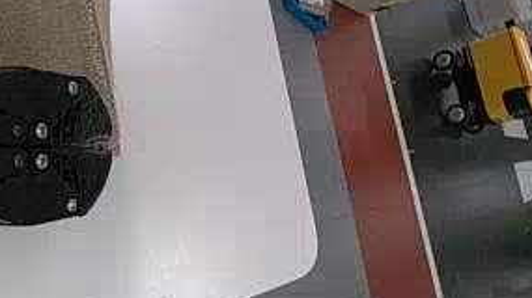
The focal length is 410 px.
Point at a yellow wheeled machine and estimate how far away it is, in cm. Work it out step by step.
Pixel: (486, 75)
Edge pixels: (474, 44), (499, 122)
Size in the image = √((499 - 474)² + (122 - 44)²) = 82 px
Actual size ≈ 71.9 cm
Depth = focal length · actual size / size in the image = 410 · 71.9 / 82 = 359.5 cm
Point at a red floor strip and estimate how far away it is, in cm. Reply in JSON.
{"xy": [389, 233], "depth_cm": 238.1}
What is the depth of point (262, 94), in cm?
43.2
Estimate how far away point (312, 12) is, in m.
2.104
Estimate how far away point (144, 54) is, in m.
0.334
